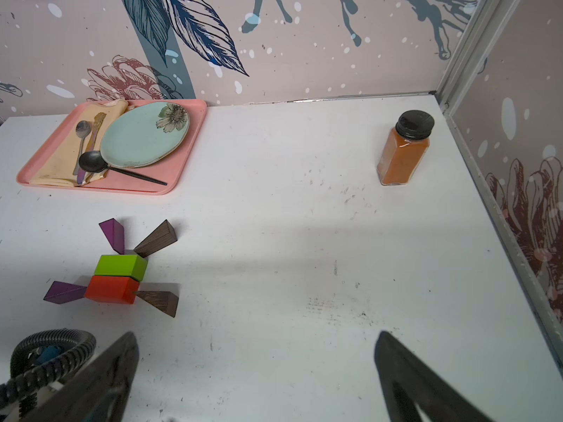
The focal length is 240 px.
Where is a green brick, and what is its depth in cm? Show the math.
Pixel: (123, 266)
Endpoints: (98, 262), (145, 269)
Span in the image = √((145 − 98)² + (269 − 262)²) = 48 px
Actual span ≈ 6.9 cm
Distance = focal length × actual span / span in the image = 240 × 6.9 / 48 = 34.5 cm
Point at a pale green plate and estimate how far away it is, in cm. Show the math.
Pixel: (149, 130)
Endpoints: (102, 156), (187, 113)
Span in the image = √((187 − 102)² + (156 − 113)²) = 95 px
Actual span ≈ 19.7 cm
Distance = focal length × actual span / span in the image = 240 × 19.7 / 95 = 49.8 cm
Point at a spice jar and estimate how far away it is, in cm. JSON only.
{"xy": [407, 144], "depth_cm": 32.2}
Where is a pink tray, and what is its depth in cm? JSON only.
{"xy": [165, 170], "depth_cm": 47.6}
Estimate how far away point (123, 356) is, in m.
0.085
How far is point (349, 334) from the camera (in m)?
0.289
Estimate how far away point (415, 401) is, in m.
0.072
